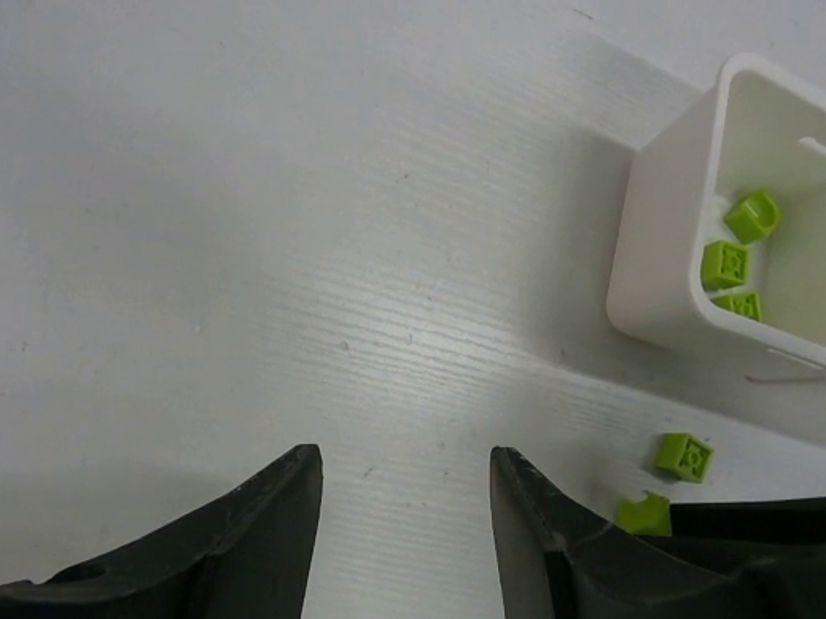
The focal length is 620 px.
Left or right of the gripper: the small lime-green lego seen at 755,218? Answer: right
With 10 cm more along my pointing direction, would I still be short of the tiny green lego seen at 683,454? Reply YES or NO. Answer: NO
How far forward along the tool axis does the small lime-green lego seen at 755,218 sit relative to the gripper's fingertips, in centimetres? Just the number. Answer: 15.1
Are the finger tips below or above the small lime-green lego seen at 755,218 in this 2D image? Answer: below
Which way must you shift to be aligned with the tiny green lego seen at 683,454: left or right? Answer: right
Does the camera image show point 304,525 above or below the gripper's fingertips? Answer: below
